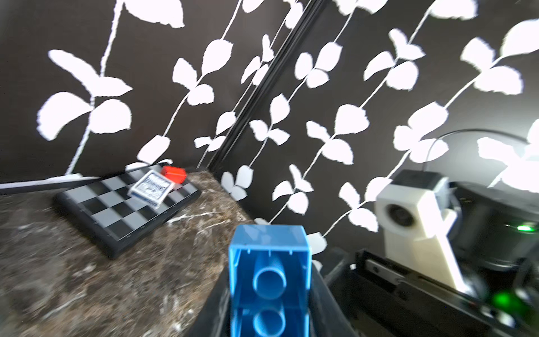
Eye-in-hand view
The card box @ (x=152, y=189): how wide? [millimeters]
It measures about 71 millimeters.
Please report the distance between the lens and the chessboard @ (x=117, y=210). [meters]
Maybe 0.367 meters.
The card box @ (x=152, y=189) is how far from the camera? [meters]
It's roughly 0.434 meters from the lens.
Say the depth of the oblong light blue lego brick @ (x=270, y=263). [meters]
The oblong light blue lego brick @ (x=270, y=263) sits about 0.072 meters away.
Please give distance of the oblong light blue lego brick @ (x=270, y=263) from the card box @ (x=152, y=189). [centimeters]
About 44.8 centimeters, straight-line.
